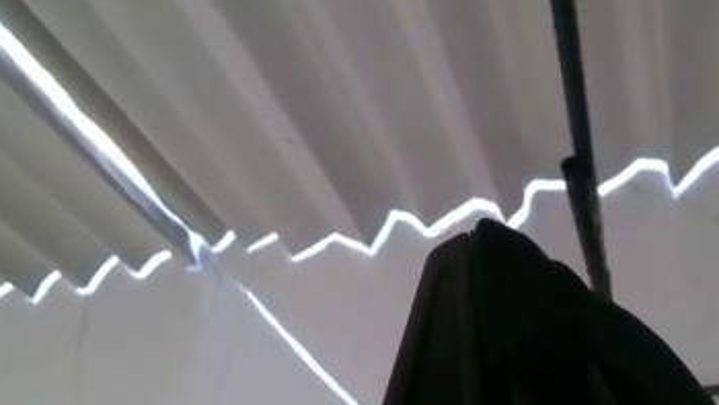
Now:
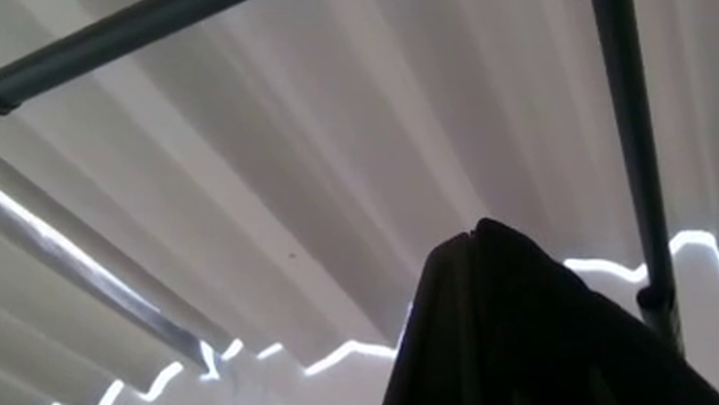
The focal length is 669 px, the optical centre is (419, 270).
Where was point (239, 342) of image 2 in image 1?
[232, 233]
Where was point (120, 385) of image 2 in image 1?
[115, 260]
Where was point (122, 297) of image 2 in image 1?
[125, 180]
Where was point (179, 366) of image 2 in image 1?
[169, 255]
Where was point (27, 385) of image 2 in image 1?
[31, 251]
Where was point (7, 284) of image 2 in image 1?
[17, 150]
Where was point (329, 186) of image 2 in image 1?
[324, 84]
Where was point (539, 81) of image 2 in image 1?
[520, 2]
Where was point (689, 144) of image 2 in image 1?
[648, 78]
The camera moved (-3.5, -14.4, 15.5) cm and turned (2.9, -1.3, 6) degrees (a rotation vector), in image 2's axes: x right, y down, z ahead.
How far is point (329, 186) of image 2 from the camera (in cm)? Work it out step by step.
Same point in image 1: (324, 84)
Lens distortion: small
Corrected for the turn = (324, 84) rotated by (-2.9, 1.3, -6) degrees = (324, 130)
Parallax in y = 130 - 186 = -56 px
Pixels from centre = 130 - 270 = -140 px
Depth = (focal length * move down - pixels from centre * move ahead) / parallax = (669 * (-14.4) - (-140) * 15.5) / (-56) = (-9633.6 - (-2170)) / (-56) = -7463.6 / (-56) = 133.3 cm
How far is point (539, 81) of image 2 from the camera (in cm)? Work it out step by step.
Same point in image 1: (520, 2)
Lens distortion: small
Corrected for the turn = (520, 2) rotated by (-2.9, 1.3, -6) degrees = (507, 30)
Parallax in y = 30 - 81 = -51 px
Pixels from centre = 30 - 270 = -240 px
Depth = (focal length * move down - pixels from centre * move ahead) / parallax = (669 * (-14.4) - (-240) * 15.5) / (-51) = (-9633.6 - (-3720)) / (-51) = -5913.6 / (-51) = 116.0 cm
